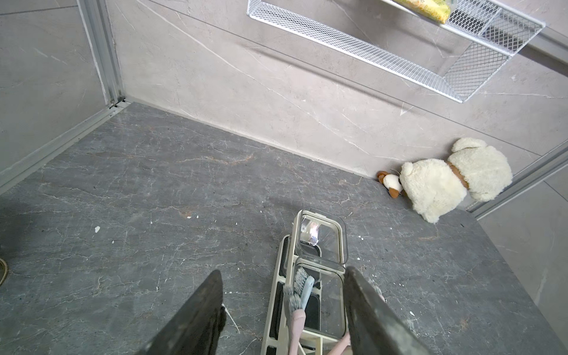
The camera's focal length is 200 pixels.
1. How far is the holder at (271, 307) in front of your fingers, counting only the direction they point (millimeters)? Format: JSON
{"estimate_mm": 117}
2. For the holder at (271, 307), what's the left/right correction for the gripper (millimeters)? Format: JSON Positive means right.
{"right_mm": -19}
